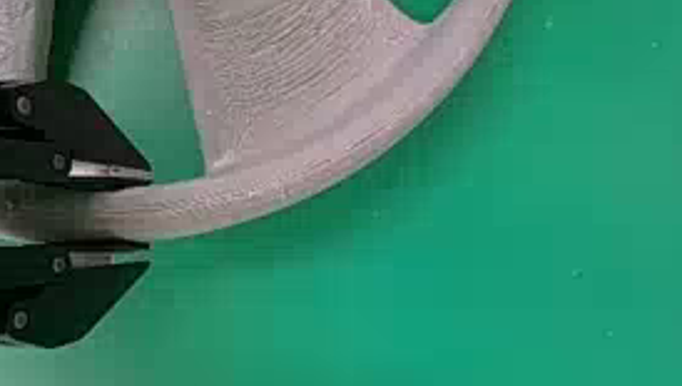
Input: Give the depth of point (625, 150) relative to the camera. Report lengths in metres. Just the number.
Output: 0.25
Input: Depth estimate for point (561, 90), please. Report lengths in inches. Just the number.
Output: 10
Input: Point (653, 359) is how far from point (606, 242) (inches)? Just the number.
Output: 3
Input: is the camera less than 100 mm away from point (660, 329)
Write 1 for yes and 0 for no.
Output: 0
